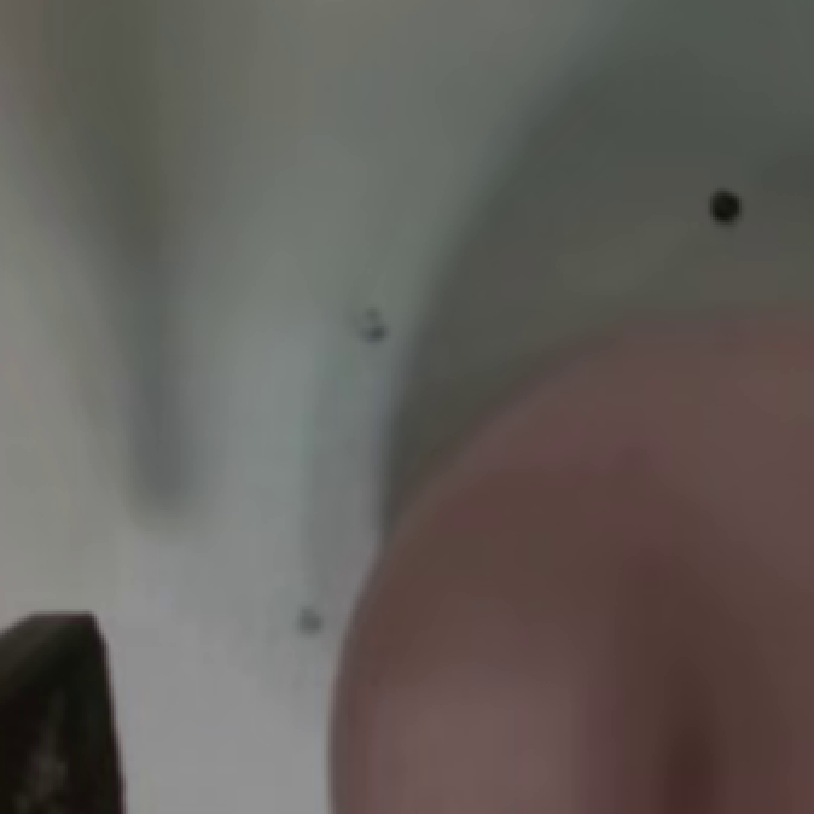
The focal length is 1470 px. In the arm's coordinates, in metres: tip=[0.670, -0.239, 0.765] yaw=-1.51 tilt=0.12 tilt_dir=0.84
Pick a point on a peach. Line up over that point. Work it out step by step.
Peach: pixel (723, 631)
Where the gripper would land: (658, 706)
Error right in the picture ~ 0.005 m
Error up in the picture ~ 0.009 m
Picture right, in the arm's axes = (cos(yaw), sin(yaw)) = (cos(-1.51), sin(-1.51)) = (0.061, -0.998)
Picture up, in the arm's axes = (-sin(yaw), cos(yaw)) = (0.998, 0.061)
Move = error right * picture right + error up * picture up = 0.005 * (0.061, -0.998) + 0.009 * (0.998, 0.061) = (0.009, -0.004) m
Goal = tip + move = (0.670, -0.239) + (0.009, -0.004) = (0.679, -0.243) m
Distance to move = sqrt(0.009**2 + (-0.004)**2) = 0.010 m
Lined up already (within 0.02 m)? 0.010 < 0.02, so yes
